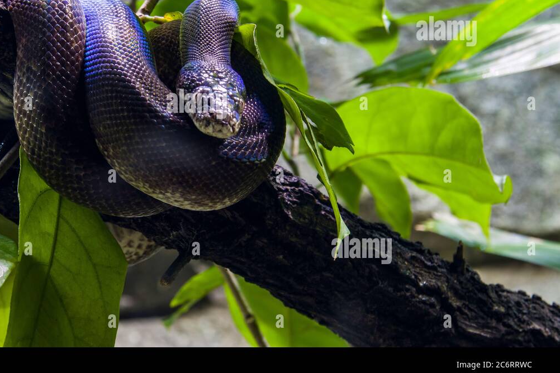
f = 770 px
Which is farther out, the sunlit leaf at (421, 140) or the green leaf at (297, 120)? The sunlit leaf, it's more distant.
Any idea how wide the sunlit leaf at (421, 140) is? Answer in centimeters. About 8.2 centimeters across.
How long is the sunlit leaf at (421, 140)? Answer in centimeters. It comes to about 17.3 centimeters.
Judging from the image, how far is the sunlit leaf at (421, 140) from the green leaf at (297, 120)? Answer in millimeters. Estimated: 226 millimeters.
